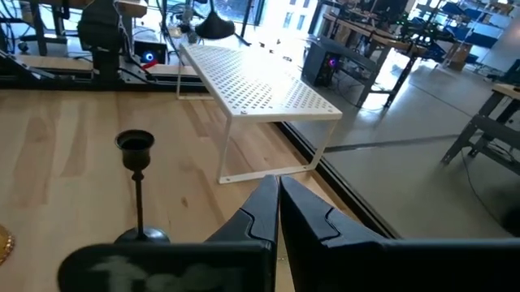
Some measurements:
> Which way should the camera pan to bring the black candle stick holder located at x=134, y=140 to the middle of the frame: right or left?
left
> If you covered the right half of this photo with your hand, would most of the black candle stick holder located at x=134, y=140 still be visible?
yes
